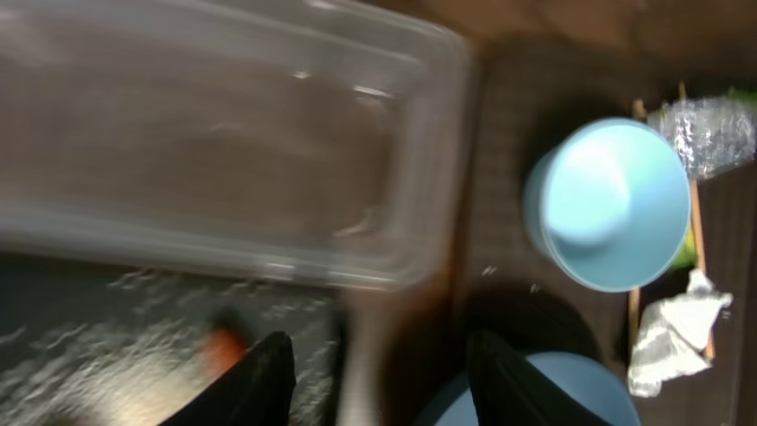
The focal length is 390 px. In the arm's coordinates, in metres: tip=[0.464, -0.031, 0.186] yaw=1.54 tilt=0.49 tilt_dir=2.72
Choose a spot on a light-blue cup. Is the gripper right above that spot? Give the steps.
Light-blue cup: pixel (606, 195)
Going straight down, the gripper lands at: (328, 256)
Offset right in the image ~ 0.226 m
Offset up in the image ~ 0.048 m
Image right, in the arm's axes = (cos(yaw), sin(yaw)) = (cos(1.54), sin(1.54)) = (0.031, 1.000)
Image up, in the arm's axes = (-sin(yaw), cos(yaw)) = (-1.000, 0.031)
Move = offset right * image right + offset up * image up = 0.226 * (0.031, 1.000) + 0.048 * (-1.000, 0.031) = (-0.041, 0.227) m
Target = tip + move = (0.464, -0.031) + (-0.041, 0.227) = (0.423, 0.196) m
Distance to move = sqrt((-0.041)**2 + 0.227**2) = 0.231 m
Lined up (within 0.02 m)? 0.231 >= 0.02, so no
